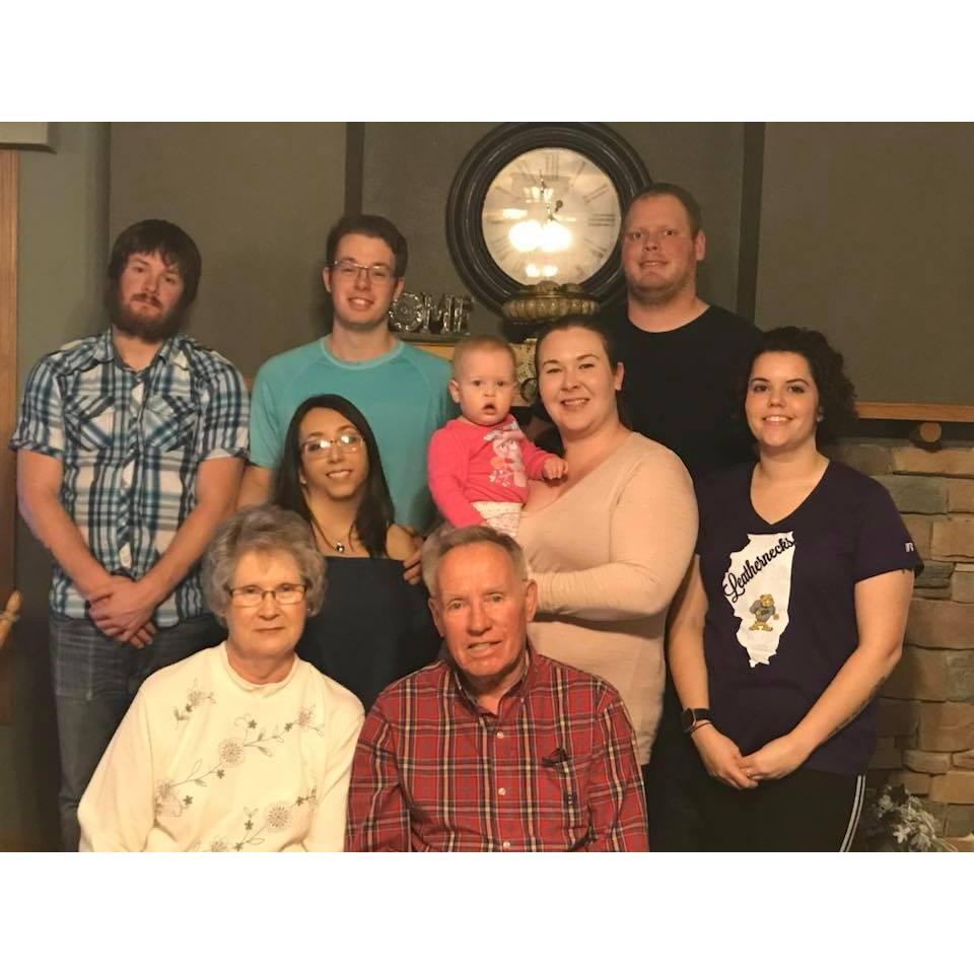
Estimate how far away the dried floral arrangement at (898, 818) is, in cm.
288.9
